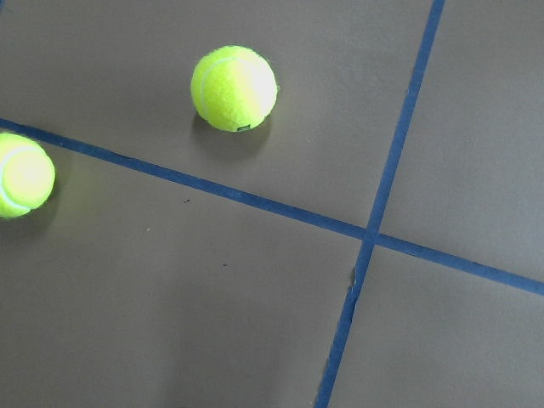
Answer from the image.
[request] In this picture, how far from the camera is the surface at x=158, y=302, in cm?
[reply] ~33 centimetres
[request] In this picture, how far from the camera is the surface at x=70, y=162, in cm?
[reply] ~36 centimetres
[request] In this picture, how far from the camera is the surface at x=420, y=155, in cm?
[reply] ~33 centimetres
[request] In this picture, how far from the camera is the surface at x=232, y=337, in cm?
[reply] ~32 centimetres
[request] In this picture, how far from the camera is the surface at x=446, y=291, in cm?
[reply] ~32 centimetres
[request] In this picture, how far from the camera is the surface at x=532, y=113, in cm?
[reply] ~33 centimetres
